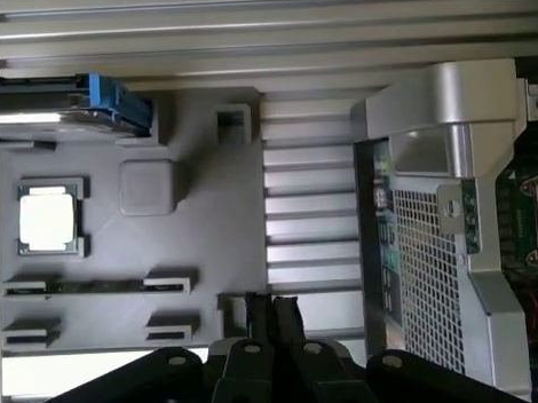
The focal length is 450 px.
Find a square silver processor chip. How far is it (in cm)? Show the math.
Position in the image: (46, 206)
Endpoints: (48, 187), (48, 252)
Size in pixels = 252 - 187 = 65 px
Real size ≈ 5.1 cm
Depth = focal length · real size / size in pixels = 450 · 5.1 / 65 = 35.3 cm
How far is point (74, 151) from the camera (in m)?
0.37
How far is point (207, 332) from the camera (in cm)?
35.7
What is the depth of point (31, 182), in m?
0.36
